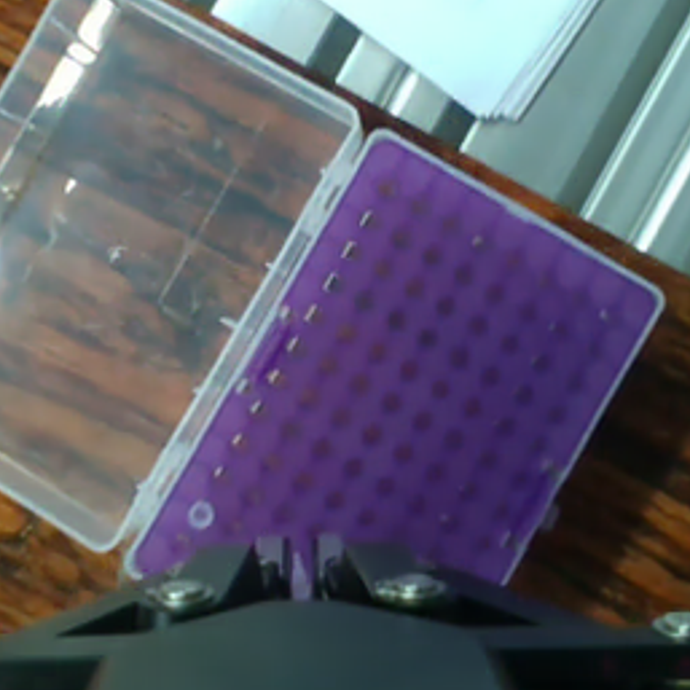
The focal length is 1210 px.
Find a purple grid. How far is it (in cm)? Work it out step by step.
Position in the image: (401, 428)
Opposite edges: (259, 350), (545, 514)
Size in the image = sqrt((545 - 259)**2 + (514 - 350)**2) = 330 px
Actual size ~ 7.9 cm
Depth = focal length * actual size / size in the image = 1210 * 7.9 / 330 = 29.0 cm
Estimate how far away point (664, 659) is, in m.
0.120
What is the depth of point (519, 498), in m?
0.291
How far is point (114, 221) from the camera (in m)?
0.331
